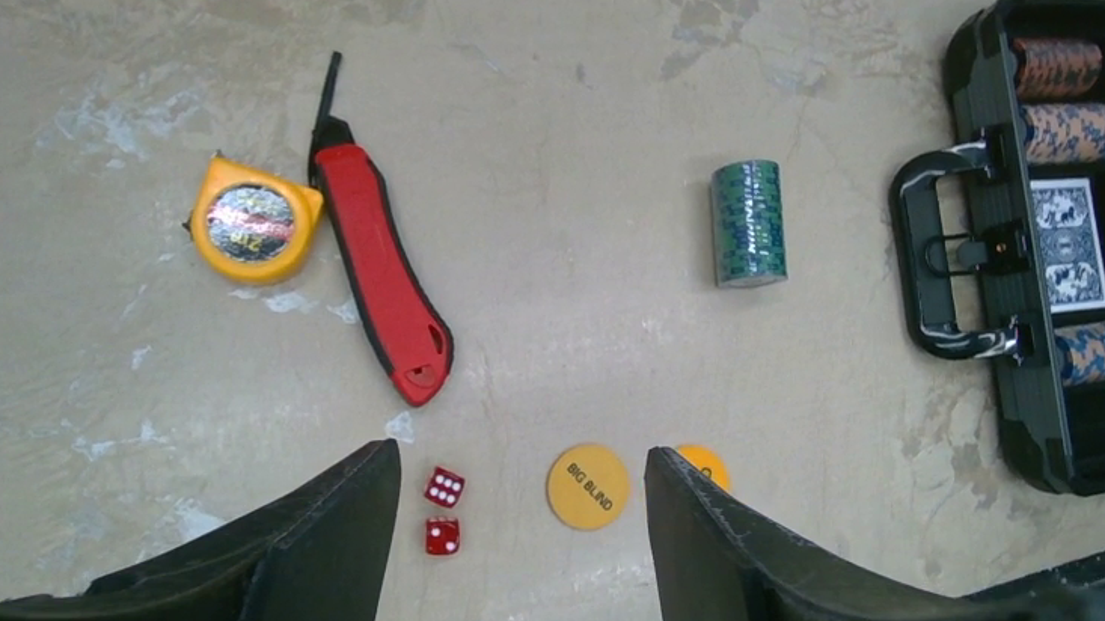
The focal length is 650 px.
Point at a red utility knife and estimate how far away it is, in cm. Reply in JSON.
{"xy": [406, 329], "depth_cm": 33.7}
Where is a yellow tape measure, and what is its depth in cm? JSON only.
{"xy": [255, 216], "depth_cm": 32.3}
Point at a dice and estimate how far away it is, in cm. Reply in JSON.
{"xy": [440, 526], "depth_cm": 34.1}
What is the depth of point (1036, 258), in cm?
40.1
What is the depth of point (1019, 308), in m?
0.416
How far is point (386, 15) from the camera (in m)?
0.367
